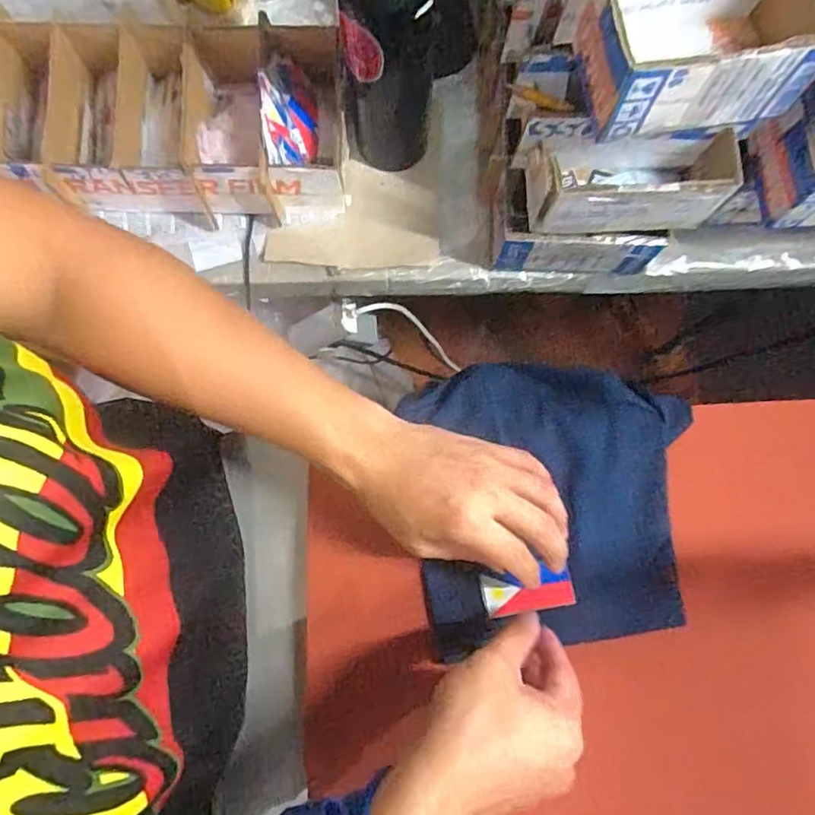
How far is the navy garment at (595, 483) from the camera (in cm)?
43.3
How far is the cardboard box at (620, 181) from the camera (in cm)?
48.2
